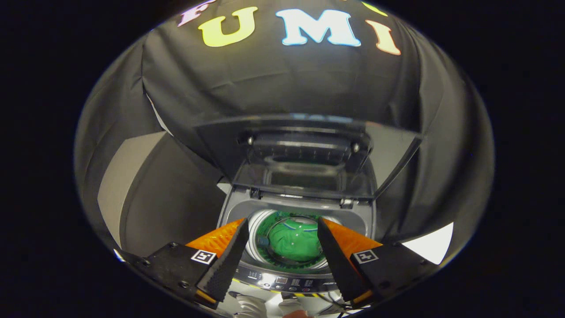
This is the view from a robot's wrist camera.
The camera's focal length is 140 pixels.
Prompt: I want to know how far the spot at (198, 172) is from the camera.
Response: 34.9 centimetres

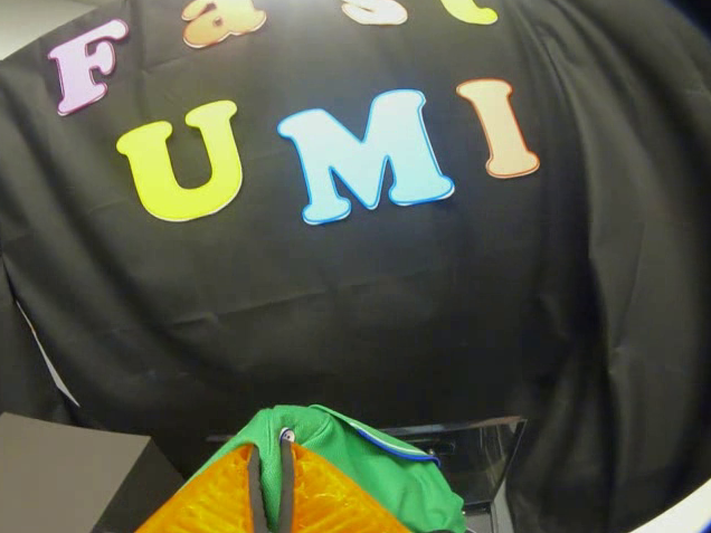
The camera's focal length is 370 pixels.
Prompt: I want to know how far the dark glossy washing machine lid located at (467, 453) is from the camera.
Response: 35.8 centimetres

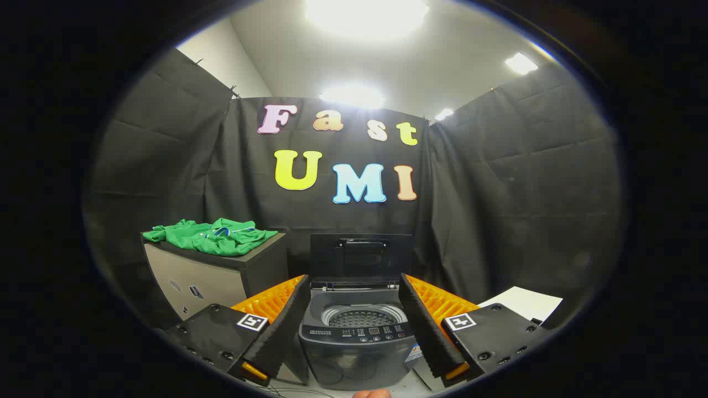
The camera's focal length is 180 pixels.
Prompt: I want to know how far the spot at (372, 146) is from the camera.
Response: 128.5 centimetres

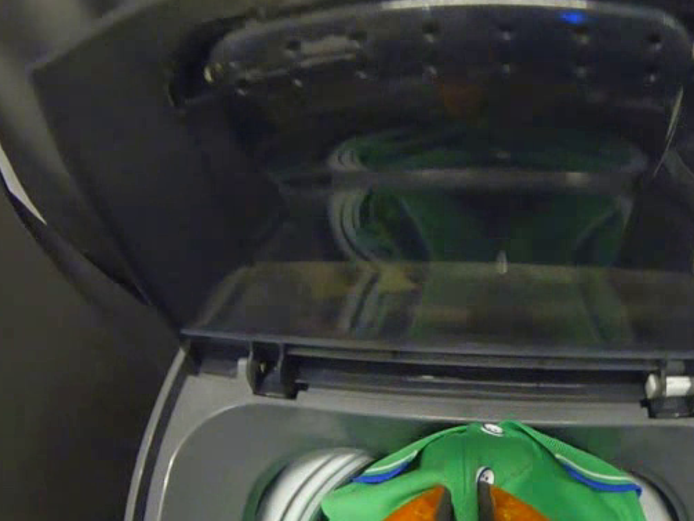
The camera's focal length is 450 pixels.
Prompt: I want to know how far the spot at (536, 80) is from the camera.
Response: 12.1 centimetres

